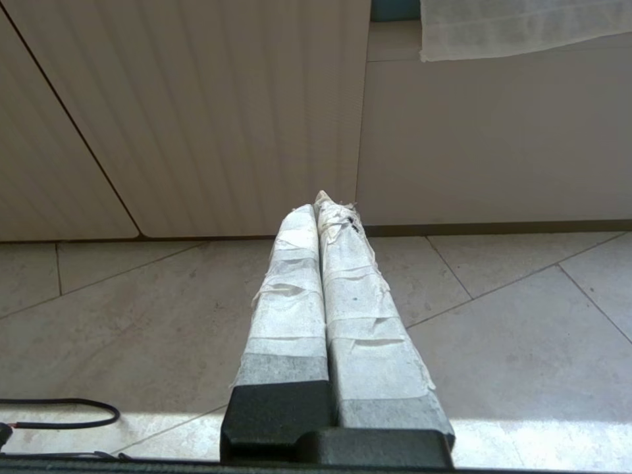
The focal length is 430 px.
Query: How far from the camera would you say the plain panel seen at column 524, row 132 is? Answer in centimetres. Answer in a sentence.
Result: In this image, the depth of the plain panel seen at column 524, row 132 is roughly 65.3 centimetres.
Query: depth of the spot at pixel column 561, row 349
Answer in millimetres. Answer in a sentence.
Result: The spot at pixel column 561, row 349 lies at roughly 764 millimetres from the camera.
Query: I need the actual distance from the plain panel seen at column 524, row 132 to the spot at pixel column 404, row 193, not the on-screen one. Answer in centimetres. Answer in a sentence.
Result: Measured in 3D, the distance from the plain panel seen at column 524, row 132 to the spot at pixel column 404, row 193 is 20.8 centimetres.
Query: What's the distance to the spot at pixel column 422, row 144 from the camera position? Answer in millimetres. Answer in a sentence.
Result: Seen from the camera, the spot at pixel column 422, row 144 lies at a depth of 667 millimetres.
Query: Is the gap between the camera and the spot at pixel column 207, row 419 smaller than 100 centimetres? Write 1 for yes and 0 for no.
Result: 1
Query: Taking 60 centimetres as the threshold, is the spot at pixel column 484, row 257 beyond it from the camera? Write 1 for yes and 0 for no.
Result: 1
